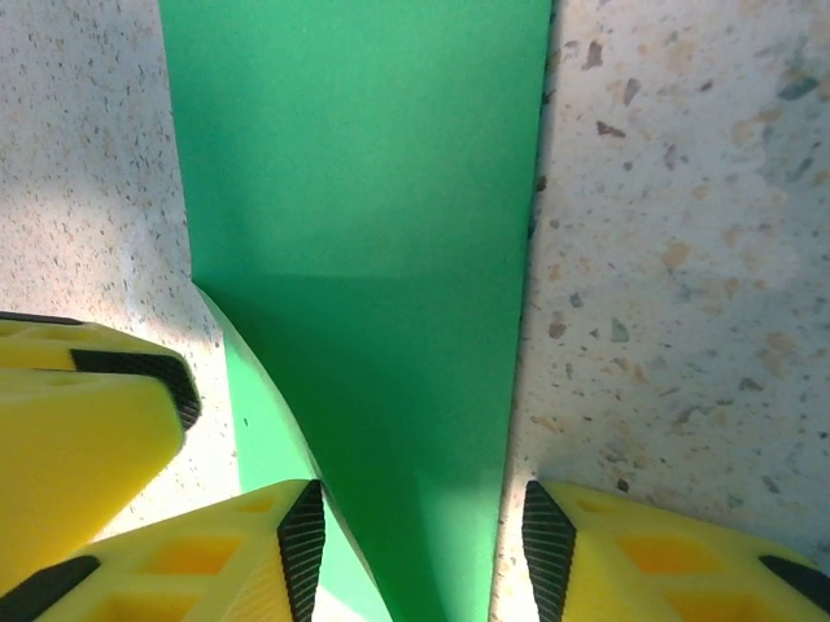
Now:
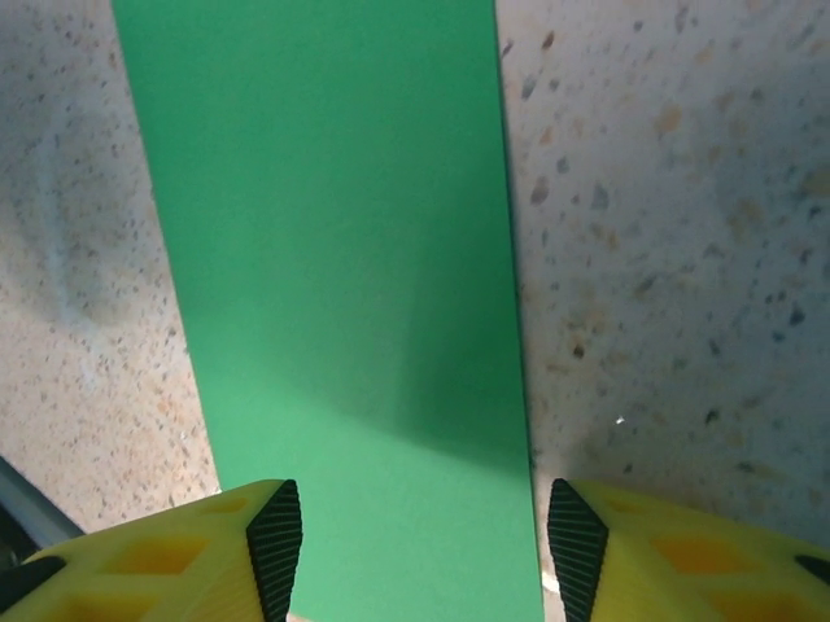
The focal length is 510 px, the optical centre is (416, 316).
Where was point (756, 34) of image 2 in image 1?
[751, 169]
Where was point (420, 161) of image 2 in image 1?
[437, 299]
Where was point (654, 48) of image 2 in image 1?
[648, 186]
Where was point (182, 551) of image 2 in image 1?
on the gripper
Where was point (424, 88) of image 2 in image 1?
[431, 232]
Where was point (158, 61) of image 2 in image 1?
[199, 215]
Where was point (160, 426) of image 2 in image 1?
hidden
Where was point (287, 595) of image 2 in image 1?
on the gripper
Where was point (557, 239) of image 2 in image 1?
[581, 372]
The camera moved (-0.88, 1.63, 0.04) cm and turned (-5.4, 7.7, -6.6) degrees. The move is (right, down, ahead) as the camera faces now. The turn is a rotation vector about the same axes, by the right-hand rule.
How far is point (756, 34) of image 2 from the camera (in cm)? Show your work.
Match in image 1: (751, 169)
Lens distortion: small
Corrected for the turn = (751, 169) rotated by (5.4, -7.7, 6.6) degrees = (684, 163)
Disparity in y = 163 - 34 = 129 px
Pixels from centre = 163 - 316 = -153 px
Depth = (focal length * move down - pixels from centre * move ahead) / disparity = (510 * 1.63 - (-153) * 0.04) / 129 = (831.3 - (-6.12)) / 129 = 837.42 / 129 = 6.5 cm
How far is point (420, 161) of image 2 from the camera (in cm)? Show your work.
Match in image 1: (437, 299)
Lens distortion: small
Corrected for the turn = (437, 299) rotated by (5.4, -7.7, 6.6) degrees = (373, 249)
Disparity in y = 249 - 161 = 88 px
Pixels from centre = 249 - 316 = -67 px
Depth = (focal length * move down - pixels from centre * move ahead) / disparity = (510 * 1.63 - (-67) * 0.04) / 88 = (831.3 - (-2.68)) / 88 = 833.98 / 88 = 9.5 cm
